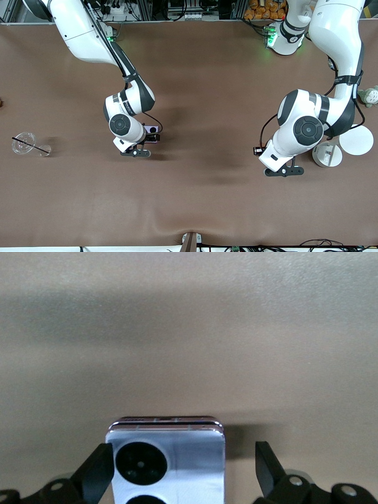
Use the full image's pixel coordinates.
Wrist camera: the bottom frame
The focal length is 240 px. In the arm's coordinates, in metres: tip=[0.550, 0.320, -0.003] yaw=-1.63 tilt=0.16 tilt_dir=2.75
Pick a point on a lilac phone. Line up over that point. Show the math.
Lilac phone: pixel (186, 448)
Going straight down, the gripper lands at: (185, 446)
Gap right in the image ≈ 0.003 m
Gap up in the image ≈ 0.011 m
Image right, in the arm's axes = (cos(yaw), sin(yaw)) = (cos(-1.63), sin(-1.63)) = (-0.059, -0.998)
Image up, in the arm's axes = (-sin(yaw), cos(yaw)) = (0.998, -0.059)
Move = gap right × image right + gap up × image up = 0.003 × (-0.059, -0.998) + 0.011 × (0.998, -0.059) = (0.011, -0.004) m
Target = tip + move = (0.550, 0.320) + (0.011, -0.004) = (0.561, 0.316) m
Length of the move = √(0.011² + (-0.004)²) = 0.012 m
Lined up before the move (within 0.02 m)? 0.012 < 0.02, so yes
